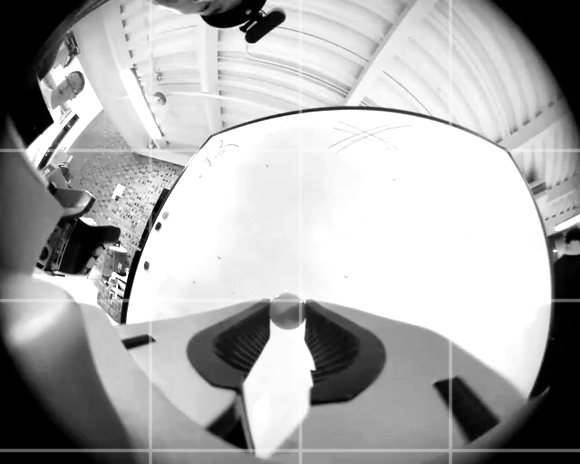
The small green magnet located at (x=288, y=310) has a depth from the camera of ten centimetres.
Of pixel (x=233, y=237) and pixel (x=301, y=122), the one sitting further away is pixel (x=301, y=122).
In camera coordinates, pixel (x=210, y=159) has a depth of thirty-eight centimetres.
